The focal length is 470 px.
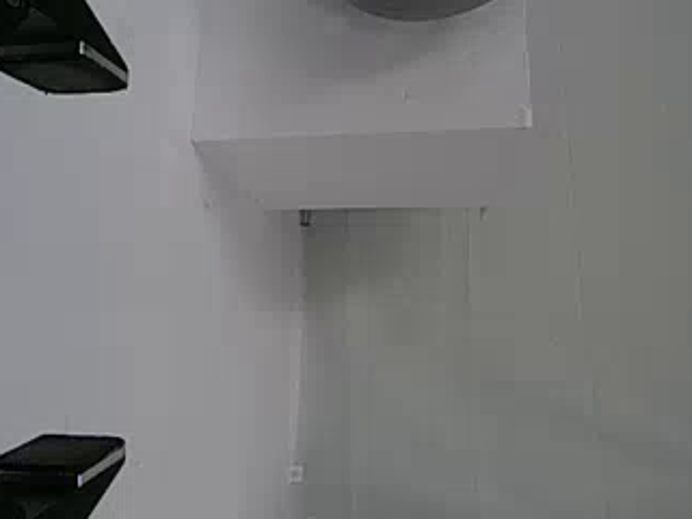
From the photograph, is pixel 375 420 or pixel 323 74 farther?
pixel 375 420

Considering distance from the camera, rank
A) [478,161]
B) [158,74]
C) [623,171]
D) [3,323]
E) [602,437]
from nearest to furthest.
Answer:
[3,323]
[158,74]
[478,161]
[602,437]
[623,171]

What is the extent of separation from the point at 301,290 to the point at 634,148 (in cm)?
84.3

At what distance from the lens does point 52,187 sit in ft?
1.166

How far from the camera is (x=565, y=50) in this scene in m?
1.138

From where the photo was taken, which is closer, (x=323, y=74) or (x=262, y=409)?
(x=323, y=74)

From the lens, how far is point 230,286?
0.694 meters

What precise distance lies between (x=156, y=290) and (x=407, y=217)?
0.712m

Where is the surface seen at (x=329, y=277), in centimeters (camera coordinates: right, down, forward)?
(-3.8, 4.3, 109.9)

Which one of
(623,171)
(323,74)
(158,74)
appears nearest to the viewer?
(158,74)

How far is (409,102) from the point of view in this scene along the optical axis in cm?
54.0

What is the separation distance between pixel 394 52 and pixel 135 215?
34.6 centimetres

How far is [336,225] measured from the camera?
112.2 centimetres

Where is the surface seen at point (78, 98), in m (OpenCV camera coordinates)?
(-0.219, -0.132, 0.384)

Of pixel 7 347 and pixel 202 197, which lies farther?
pixel 202 197

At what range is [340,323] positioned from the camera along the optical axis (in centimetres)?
107.5

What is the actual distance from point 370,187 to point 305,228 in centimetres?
43.9

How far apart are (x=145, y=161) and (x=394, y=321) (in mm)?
704

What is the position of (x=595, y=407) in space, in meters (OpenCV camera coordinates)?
(0.528, 0.314, 0.970)

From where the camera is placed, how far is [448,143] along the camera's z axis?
0.560 m

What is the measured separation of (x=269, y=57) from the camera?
0.577m

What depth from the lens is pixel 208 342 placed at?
621 mm

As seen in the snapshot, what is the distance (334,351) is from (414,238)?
319 millimetres
